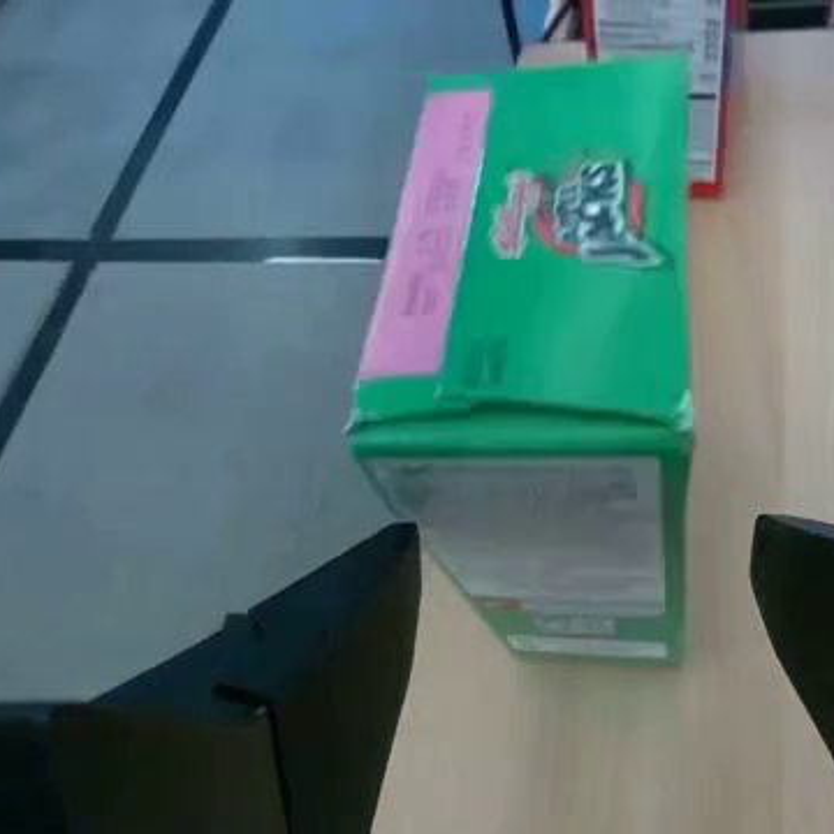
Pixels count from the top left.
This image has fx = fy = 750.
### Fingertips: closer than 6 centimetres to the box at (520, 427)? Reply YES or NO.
YES

